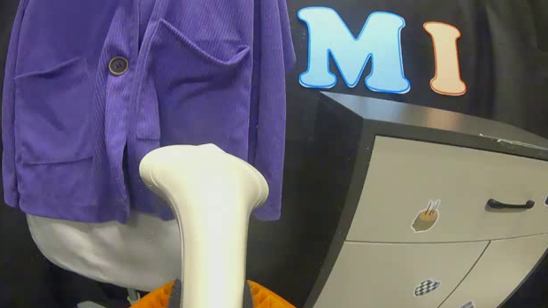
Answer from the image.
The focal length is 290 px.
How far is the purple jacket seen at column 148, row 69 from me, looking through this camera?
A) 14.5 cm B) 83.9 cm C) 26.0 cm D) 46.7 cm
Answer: C) 26.0 cm
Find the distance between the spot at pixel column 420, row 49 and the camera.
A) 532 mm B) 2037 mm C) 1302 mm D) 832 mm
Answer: D) 832 mm
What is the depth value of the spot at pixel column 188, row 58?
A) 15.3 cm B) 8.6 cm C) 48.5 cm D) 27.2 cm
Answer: D) 27.2 cm
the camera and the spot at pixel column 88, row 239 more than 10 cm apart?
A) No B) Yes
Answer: B) Yes
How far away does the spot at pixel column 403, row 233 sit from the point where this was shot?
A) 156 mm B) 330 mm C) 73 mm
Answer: B) 330 mm
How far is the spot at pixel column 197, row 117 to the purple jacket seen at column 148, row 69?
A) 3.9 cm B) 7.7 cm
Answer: B) 7.7 cm
